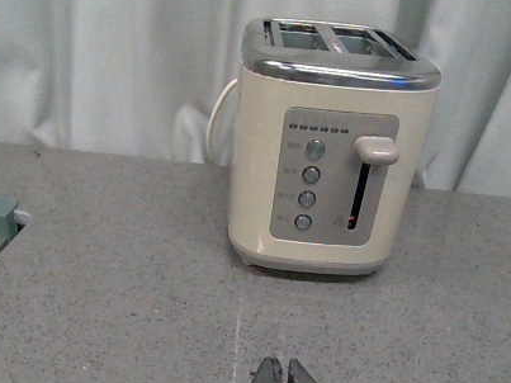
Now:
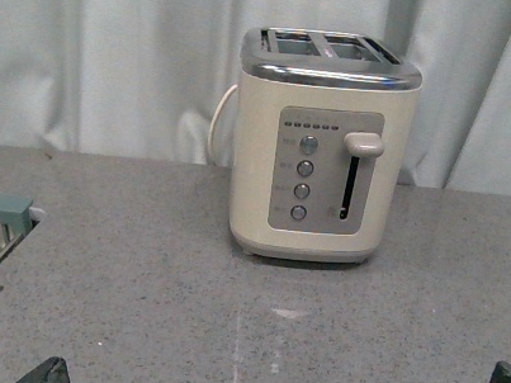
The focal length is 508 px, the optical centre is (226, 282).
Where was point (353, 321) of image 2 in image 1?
[361, 341]
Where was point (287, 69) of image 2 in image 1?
[292, 65]
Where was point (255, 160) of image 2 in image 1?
[256, 165]
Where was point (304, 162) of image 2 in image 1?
[310, 168]
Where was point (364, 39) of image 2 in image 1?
[375, 32]
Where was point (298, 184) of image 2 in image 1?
[303, 191]
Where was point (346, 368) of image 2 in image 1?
out of view
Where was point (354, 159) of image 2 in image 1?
[365, 165]
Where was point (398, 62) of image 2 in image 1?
[414, 58]
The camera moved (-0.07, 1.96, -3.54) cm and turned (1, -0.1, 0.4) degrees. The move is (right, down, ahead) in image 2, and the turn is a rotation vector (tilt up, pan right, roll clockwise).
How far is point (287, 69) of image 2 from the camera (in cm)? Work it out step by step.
Match in image 1: (292, 65)
Lens distortion: small
Without the rotation = (292, 65) rotated by (-1, 0.1, -0.4) degrees = (291, 75)
Shift in y = 75 - 69 = 6 px, too small to triangulate
Depth by eye: about 39.3 cm
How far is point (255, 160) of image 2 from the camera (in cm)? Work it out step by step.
Match in image 1: (256, 165)
Lens distortion: small
Without the rotation = (256, 165) rotated by (-1, 0.1, -0.4) degrees = (256, 174)
Shift in y = 174 - 160 = 14 px
Pixels from centre = 174 - 282 = -108 px
Depth = (focal length * move down - pixels from centre * move ahead) / shift = (508 * 1.96 - (-108) * (-3.54)) / 14 = (995.68 - 382.32) / 14 = 613.36 / 14 = 43.8 cm
